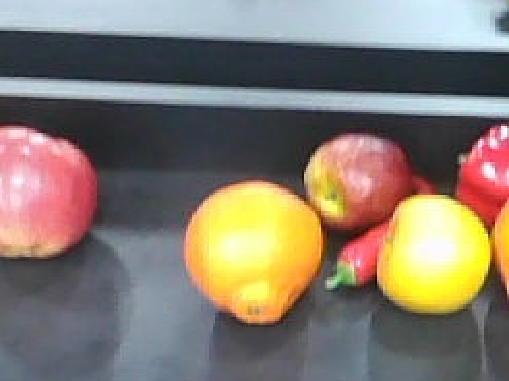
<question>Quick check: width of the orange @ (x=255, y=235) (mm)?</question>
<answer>Around 90 mm</answer>
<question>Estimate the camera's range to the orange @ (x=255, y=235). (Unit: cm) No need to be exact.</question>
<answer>Around 68 cm</answer>
